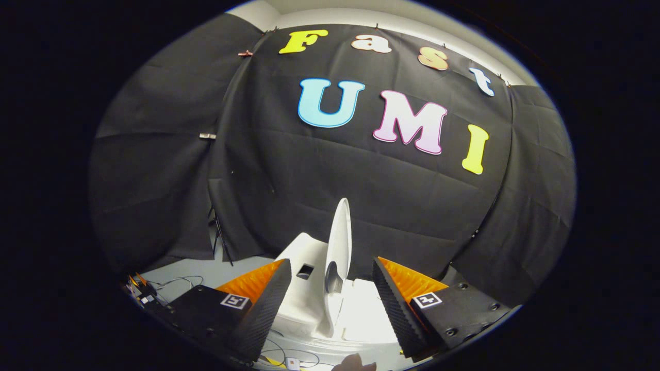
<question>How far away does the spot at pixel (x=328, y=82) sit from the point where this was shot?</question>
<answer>Roughly 0.759 metres from the viewpoint.</answer>
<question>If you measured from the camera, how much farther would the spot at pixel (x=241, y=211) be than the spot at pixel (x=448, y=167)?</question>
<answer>0.277 metres, approximately.</answer>
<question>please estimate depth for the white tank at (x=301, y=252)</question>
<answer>Maybe 0.535 metres.</answer>
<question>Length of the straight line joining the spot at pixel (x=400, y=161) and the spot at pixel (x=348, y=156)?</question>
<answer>Best guess: 0.280 metres.</answer>
